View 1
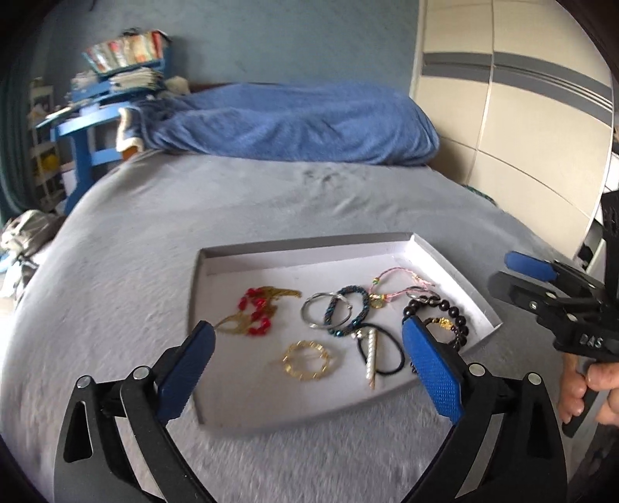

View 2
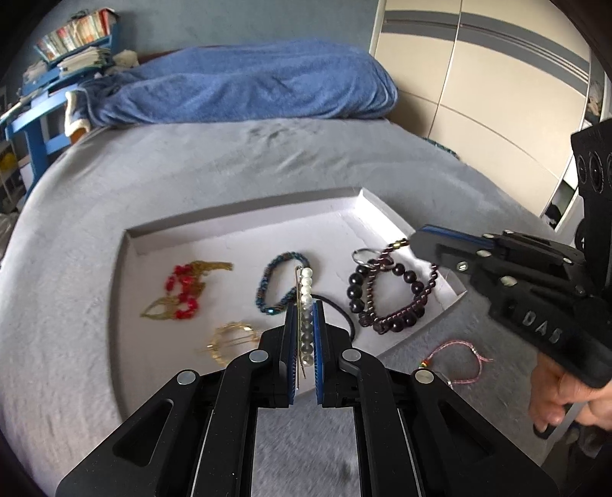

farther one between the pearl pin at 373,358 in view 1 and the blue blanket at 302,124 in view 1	the blue blanket
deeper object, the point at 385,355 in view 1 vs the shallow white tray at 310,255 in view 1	the shallow white tray at 310,255 in view 1
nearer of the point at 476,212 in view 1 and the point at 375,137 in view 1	the point at 476,212 in view 1
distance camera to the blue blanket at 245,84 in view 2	26.9in
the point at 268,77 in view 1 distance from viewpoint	50.8in
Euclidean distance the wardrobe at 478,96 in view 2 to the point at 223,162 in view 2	55.7in
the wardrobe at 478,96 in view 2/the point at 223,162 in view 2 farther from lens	the wardrobe at 478,96 in view 2
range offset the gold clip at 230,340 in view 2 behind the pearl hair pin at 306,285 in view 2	1.2in
